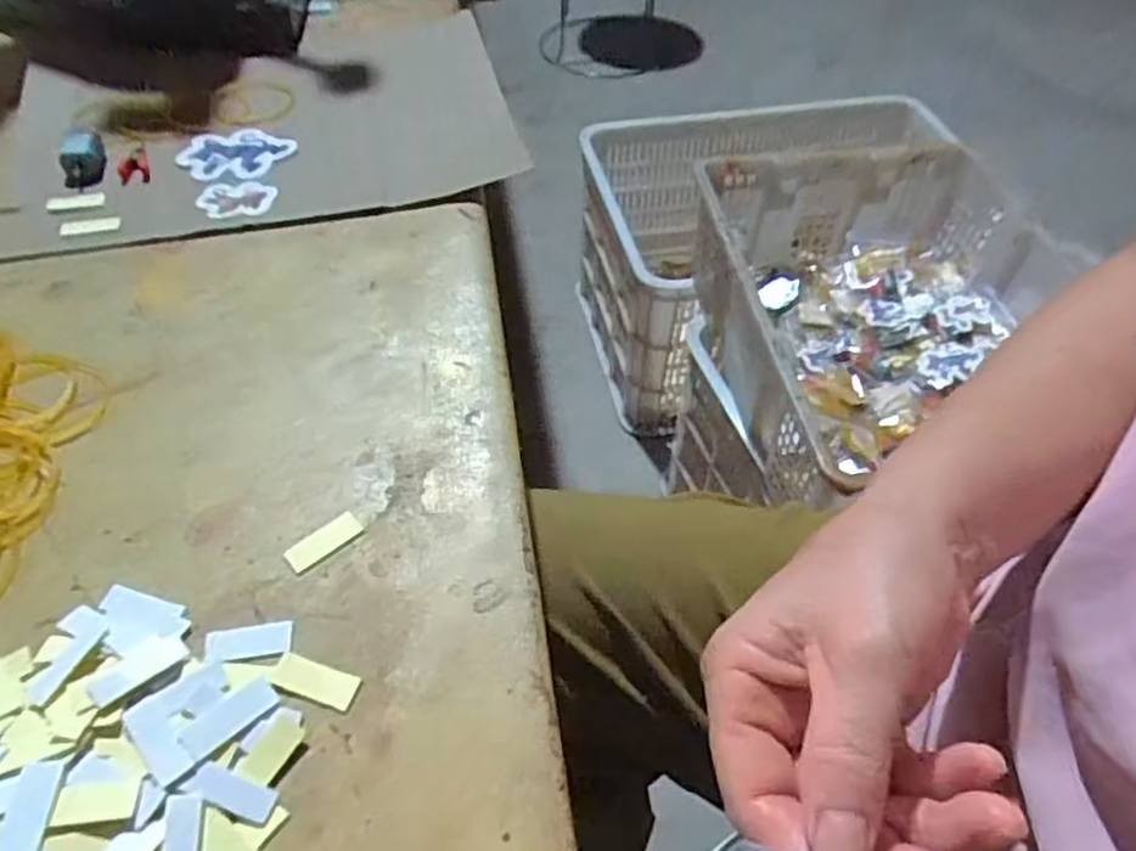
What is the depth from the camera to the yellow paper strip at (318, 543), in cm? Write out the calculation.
Edge pixels: (288, 565), (358, 519)
True size across the view ~ 3.1 cm
Size in the image = sqrt((358 - 288)**2 + (565 - 519)**2) = 84 px
Focal length ~ 780 px
Depth = focal length * true size / size in the image = 780 * 3.1 / 84 = 28.8 cm
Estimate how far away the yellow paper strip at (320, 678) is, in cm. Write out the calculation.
Edge pixels: (273, 666), (356, 696)
True size across the view ~ 2.8 cm
Size in the image = sqrt((356 - 273)**2 + (696 - 666)**2) = 88 px
Depth = focal length * true size / size in the image = 780 * 2.8 / 88 = 24.8 cm
